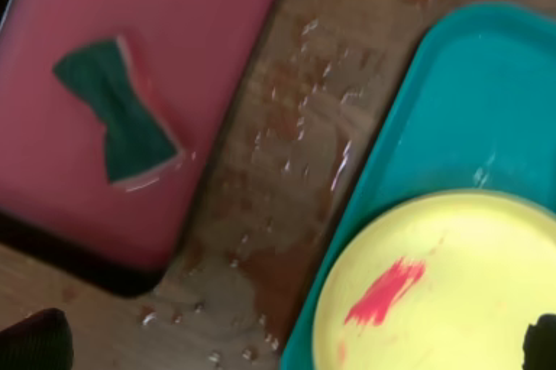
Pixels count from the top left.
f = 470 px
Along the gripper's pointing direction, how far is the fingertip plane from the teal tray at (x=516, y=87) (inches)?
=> 8.8 inches
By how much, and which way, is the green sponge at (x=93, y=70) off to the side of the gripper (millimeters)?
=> left 127 millimeters
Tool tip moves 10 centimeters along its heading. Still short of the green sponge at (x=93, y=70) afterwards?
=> yes
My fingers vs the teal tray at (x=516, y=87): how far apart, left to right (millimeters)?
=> right 140 millimeters
